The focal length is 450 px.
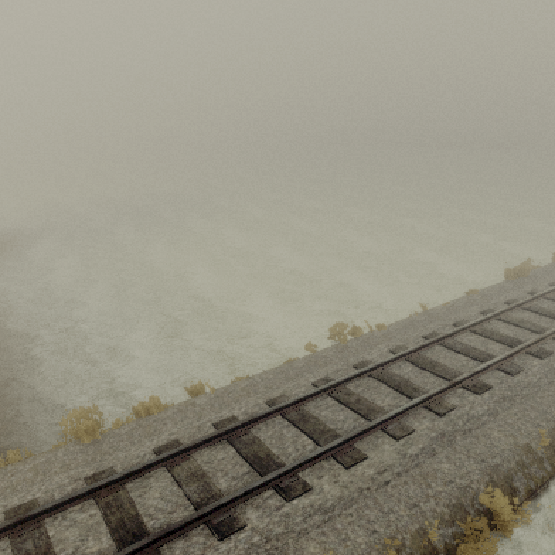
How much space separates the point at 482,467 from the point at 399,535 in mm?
2504

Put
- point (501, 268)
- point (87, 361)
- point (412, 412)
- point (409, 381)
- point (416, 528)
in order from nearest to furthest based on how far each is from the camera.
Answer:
1. point (416, 528)
2. point (412, 412)
3. point (409, 381)
4. point (87, 361)
5. point (501, 268)

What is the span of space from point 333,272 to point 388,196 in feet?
67.0

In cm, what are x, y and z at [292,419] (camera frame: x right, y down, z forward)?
(27, 308, 973)

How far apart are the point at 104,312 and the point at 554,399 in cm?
1432

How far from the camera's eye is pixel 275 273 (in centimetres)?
2212

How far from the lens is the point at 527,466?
373 inches

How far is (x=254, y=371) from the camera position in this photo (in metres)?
13.6

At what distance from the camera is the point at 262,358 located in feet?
47.0

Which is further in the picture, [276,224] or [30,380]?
[276,224]

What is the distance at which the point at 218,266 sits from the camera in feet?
74.5

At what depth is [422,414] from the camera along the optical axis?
33.6ft

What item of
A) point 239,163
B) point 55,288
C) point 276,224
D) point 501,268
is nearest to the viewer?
point 55,288

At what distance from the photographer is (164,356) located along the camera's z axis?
14045 mm

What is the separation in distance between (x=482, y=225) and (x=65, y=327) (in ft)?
87.3

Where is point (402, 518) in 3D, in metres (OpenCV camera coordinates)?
(2.06, 4.07, 7.74)

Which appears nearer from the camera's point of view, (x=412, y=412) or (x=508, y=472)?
(x=508, y=472)

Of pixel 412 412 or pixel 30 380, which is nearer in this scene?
pixel 412 412

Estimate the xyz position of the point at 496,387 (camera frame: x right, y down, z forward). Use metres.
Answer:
(5.06, 2.63, 11.37)
